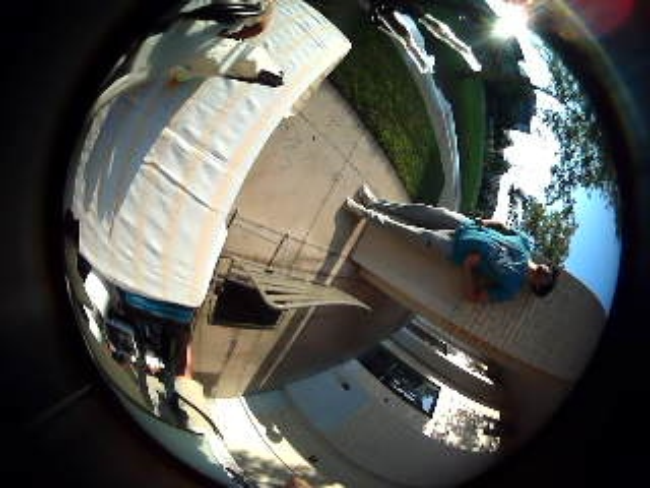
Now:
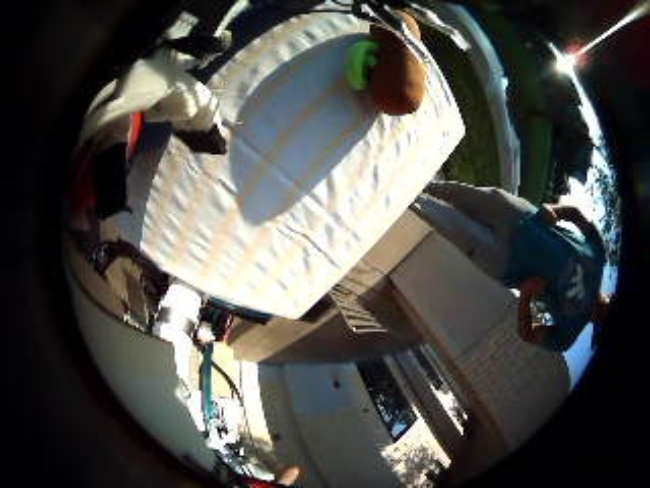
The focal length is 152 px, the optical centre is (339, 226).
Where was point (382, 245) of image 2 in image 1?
[330, 225]
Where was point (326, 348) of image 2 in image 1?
[318, 355]
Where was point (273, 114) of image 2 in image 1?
out of view
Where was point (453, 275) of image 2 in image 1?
hidden
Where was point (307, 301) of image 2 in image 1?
[194, 274]
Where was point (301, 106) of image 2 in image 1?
out of view
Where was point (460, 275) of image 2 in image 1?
hidden
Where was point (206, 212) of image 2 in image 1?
out of view
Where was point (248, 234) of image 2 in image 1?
out of view
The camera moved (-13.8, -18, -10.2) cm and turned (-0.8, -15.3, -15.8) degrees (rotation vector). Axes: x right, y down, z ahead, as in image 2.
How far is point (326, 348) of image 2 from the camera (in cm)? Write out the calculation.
In image 1: (318, 355)
Lens distortion: too large to triangulate
Estimated depth ≈ 240.7 cm
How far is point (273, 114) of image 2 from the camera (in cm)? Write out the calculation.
In image 1: out of view, so can't triangulate
Estimated depth ≈ 17.4 cm
